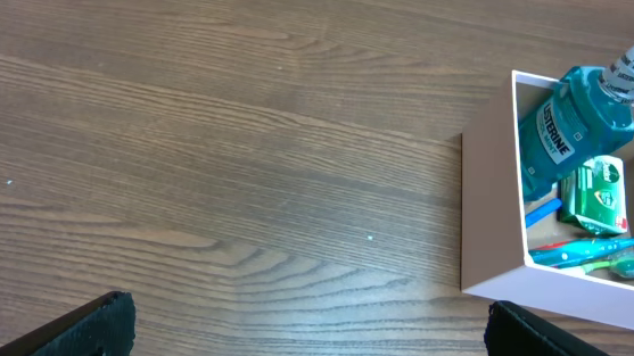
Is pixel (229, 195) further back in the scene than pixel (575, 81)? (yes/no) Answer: yes
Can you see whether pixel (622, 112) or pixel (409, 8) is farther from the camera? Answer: pixel (409, 8)
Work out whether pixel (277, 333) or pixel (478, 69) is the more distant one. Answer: pixel (478, 69)
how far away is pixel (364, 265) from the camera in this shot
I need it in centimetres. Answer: 34.7 cm
